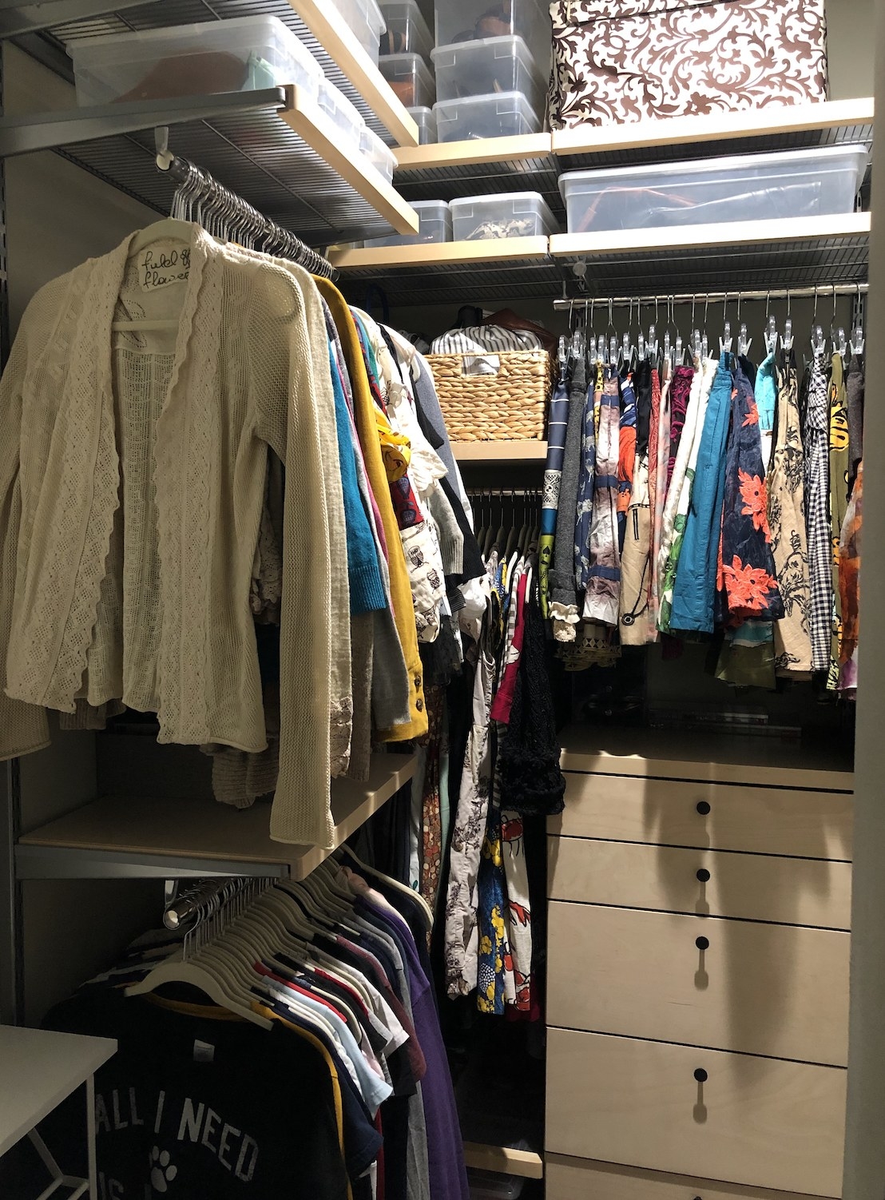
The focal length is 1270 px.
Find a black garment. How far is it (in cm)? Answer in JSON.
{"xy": [531, 731], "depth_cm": 255.2}
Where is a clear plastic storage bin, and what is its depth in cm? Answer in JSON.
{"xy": [715, 188], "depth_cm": 250.7}
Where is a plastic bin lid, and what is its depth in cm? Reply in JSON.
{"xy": [712, 164], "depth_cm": 249.2}
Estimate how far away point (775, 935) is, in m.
2.486
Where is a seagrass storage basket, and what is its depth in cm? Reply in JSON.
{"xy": [494, 396], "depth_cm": 259.7}
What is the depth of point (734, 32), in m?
2.471
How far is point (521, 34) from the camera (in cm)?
260.8
